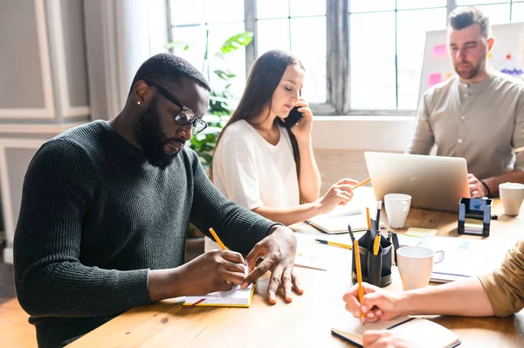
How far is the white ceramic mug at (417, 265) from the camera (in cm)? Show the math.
Opposite edges: (396, 256), (444, 256)
Actual span across the line of sight ≈ 10.5 cm
Span in the image = 444 - 396 = 48 px
Focal length ≈ 500 px
Distance from the camera = focal length × actual span / span in the image = 500 × 10.5 / 48 = 109.4 cm
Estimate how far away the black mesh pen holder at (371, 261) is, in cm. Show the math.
Opposite edges: (372, 231), (372, 284)
Actual span across the line of sight ≈ 12.6 cm
Span in the image = 284 - 231 = 53 px
Distance from the camera = focal length × actual span / span in the image = 500 × 12.6 / 53 = 118.9 cm
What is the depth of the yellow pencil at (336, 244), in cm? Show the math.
Opposite edges: (314, 240), (352, 247)
Actual span across the line of sight ≈ 11.5 cm
Span in the image = √((352 - 314)² + (247 - 240)²) = 39 px
Distance from the camera = focal length × actual span / span in the image = 500 × 11.5 / 39 = 147.4 cm
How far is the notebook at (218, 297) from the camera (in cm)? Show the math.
Opposite edges: (182, 305), (254, 291)
Actual span across the line of sight ≈ 16.1 cm
Span in the image = √((254 - 182)² + (305 - 291)²) = 73 px
Distance from the camera = focal length × actual span / span in the image = 500 × 16.1 / 73 = 110.3 cm
